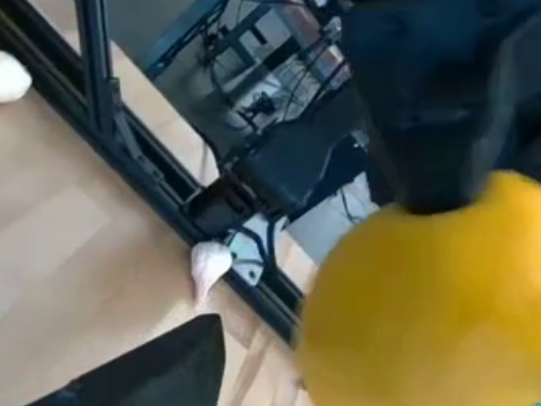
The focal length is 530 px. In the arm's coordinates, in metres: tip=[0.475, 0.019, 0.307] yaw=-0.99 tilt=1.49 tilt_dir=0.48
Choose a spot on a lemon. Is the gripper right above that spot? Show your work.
Lemon: at (457, 304)
Going straight down, the gripper lands at: (403, 341)
Offset right in the image ≈ -0.005 m (as if seen from straight overhead; perspective puts the point's pixel right of the landing spot)
Offset up in the image ≈ -0.008 m (as if seen from straight overhead; perspective puts the point's pixel above the landing spot)
Image right, in the arm's axes = (cos(yaw), sin(yaw)) = (cos(-0.99), sin(-0.99)) = (0.549, -0.836)
Image up, in the arm's axes = (-sin(yaw), cos(yaw)) = (0.836, 0.549)
Move = offset right × image right + offset up × image up = -0.005 × (0.549, -0.836) + (-0.008) × (0.836, 0.549) = (-0.009, 0.000) m
Goal = tip + move = (0.475, 0.019) + (-0.009, 0.000) = (0.466, 0.019) m
Length of the move = √((-0.009)² + 0.000²) = 0.009 m
Lined up (within 0.02 m)? 0.009 < 0.02, so yes
